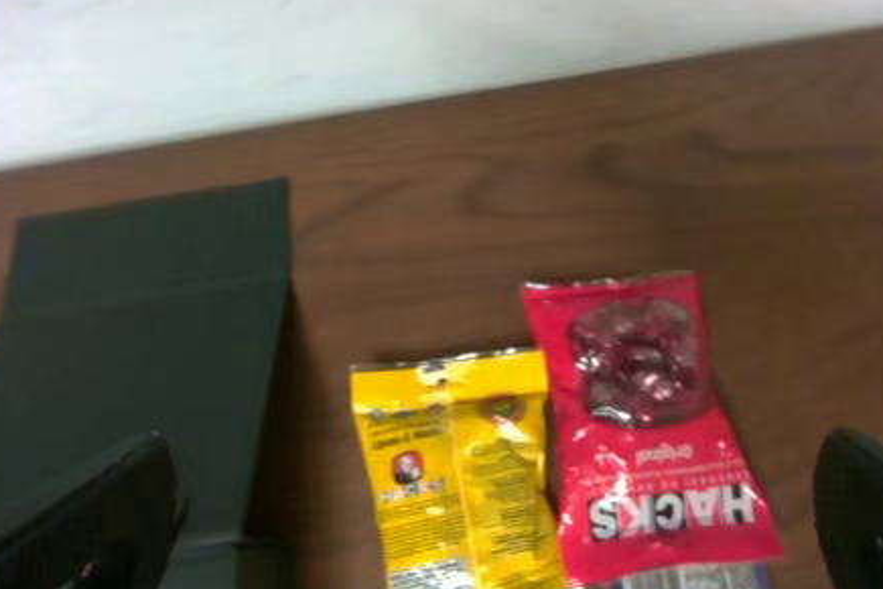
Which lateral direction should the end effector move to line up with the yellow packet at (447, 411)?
Left
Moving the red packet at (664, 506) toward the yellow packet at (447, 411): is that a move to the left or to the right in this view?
Left
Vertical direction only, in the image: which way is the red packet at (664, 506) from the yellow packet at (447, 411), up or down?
Down
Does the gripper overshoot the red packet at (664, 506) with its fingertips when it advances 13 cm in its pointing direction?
No
